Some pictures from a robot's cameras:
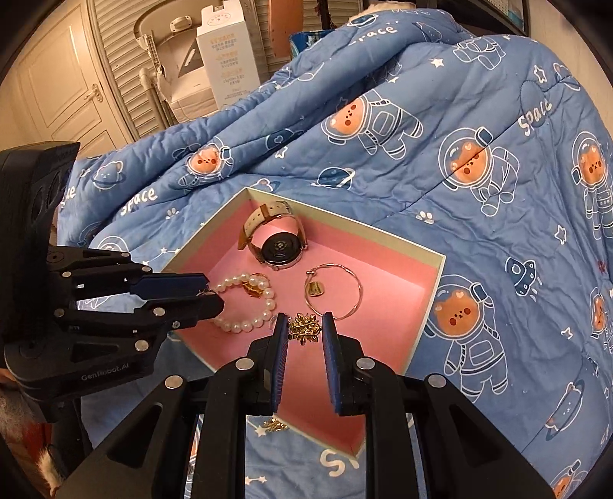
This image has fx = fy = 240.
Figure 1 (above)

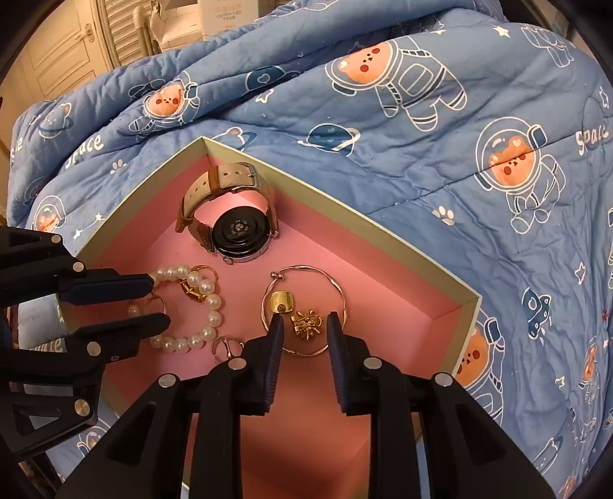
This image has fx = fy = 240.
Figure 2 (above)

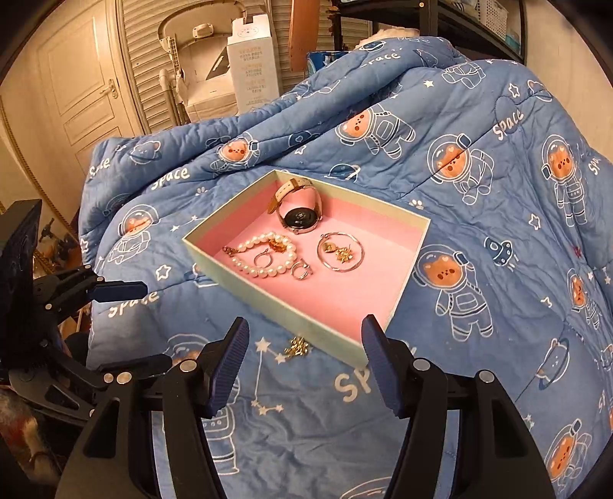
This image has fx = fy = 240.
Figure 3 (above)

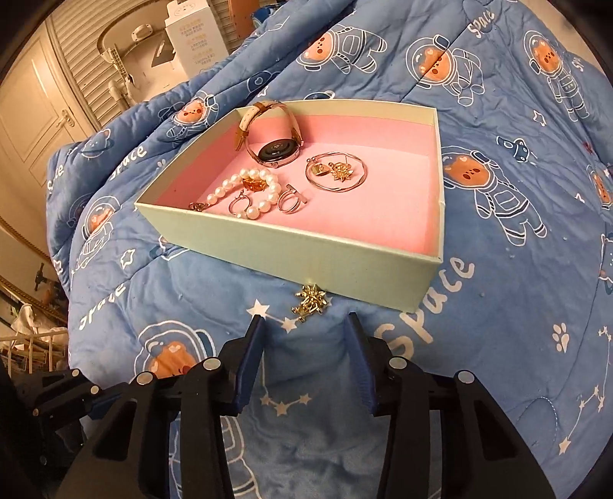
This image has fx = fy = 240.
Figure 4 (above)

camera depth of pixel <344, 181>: 6.9 inches
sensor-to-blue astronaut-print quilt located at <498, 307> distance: 3.9 inches
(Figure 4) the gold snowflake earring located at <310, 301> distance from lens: 4.9 inches
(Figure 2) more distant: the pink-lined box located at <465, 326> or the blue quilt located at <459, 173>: the blue quilt
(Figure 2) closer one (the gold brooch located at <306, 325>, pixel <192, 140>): the gold brooch located at <306, 325>
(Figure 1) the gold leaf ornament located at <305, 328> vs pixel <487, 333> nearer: the gold leaf ornament located at <305, 328>
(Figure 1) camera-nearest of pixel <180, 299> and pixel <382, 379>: pixel <382, 379>
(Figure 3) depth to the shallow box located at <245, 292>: 7.4 inches
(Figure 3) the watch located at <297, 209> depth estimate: 11.3 inches
